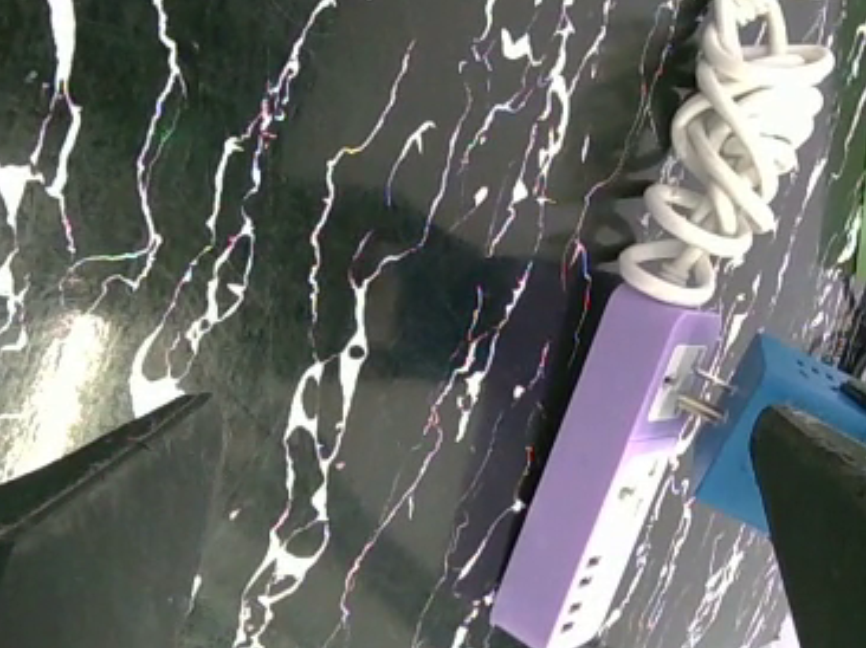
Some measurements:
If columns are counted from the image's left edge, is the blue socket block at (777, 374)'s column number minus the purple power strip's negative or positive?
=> positive
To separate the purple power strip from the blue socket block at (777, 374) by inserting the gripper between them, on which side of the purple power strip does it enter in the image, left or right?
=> right
